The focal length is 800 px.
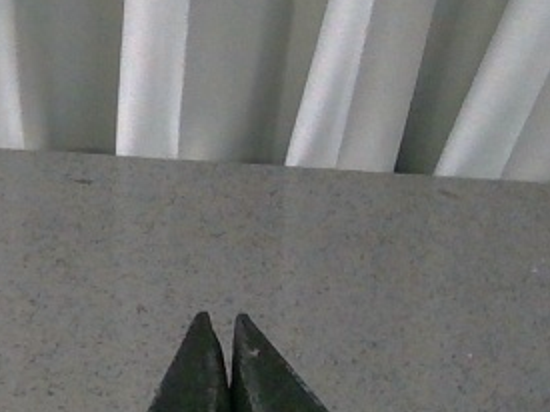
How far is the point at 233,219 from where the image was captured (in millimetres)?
581

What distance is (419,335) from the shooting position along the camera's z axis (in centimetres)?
50.2

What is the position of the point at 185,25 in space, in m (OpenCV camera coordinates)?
(-0.064, -0.130, 0.566)

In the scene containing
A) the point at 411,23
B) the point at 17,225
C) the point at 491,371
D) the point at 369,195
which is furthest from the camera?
the point at 369,195

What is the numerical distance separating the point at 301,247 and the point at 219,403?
0.48 m

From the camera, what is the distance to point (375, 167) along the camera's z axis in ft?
2.17

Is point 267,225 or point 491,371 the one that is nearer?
point 491,371

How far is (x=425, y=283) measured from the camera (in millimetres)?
547

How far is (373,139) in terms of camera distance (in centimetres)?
64.1

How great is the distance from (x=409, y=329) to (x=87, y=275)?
0.20 metres

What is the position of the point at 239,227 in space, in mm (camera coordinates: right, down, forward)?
(-27, 15, 575)

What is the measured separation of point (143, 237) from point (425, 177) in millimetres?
241

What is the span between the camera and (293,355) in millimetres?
473

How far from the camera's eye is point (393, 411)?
1.469ft

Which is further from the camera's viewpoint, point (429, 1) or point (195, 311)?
point (429, 1)

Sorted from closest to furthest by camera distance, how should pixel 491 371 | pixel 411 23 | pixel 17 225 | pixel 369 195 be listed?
pixel 491 371 < pixel 17 225 < pixel 411 23 < pixel 369 195

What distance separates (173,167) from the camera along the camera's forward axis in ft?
2.07

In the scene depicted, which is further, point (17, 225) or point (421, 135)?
point (421, 135)

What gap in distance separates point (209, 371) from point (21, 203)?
0.51 metres

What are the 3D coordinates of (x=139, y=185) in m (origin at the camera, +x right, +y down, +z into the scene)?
(-0.104, -0.016, 0.605)

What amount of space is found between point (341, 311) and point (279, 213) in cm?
11.0

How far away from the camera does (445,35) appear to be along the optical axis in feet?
2.02

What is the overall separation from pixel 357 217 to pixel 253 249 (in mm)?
92
